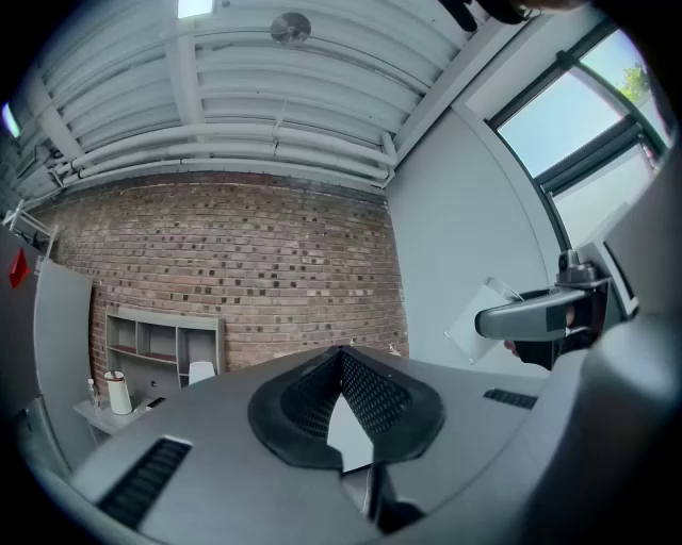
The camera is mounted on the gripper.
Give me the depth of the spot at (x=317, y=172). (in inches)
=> 49.6
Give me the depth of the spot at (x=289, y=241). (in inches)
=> 44.5
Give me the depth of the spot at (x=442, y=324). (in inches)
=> 39.4
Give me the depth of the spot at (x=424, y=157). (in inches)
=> 46.1
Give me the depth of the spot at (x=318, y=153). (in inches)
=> 42.3
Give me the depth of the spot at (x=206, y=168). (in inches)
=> 39.6
